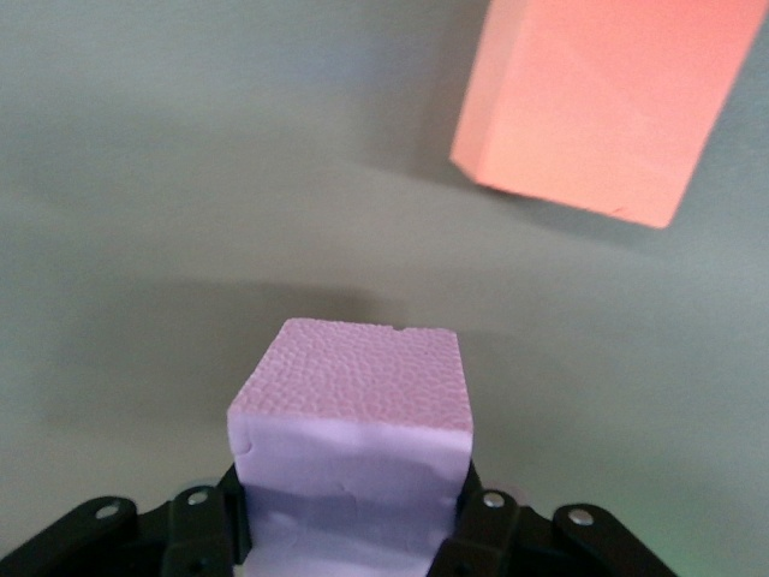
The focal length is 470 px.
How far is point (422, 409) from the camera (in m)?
0.11
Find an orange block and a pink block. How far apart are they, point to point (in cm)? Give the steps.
Orange block: pixel (594, 99), depth ≈ 12.1 cm
Pink block: pixel (351, 420), depth ≈ 10.6 cm
Offset across the image ≈ 10.1 cm
Depth offset = 12.1 - 10.6 = 1.5 cm
Distance = √(offset across the image² + depth offset²) = √(10.1² + 1.5²) = 10.2 cm
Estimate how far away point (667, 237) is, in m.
0.19
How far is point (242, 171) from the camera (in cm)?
18.6
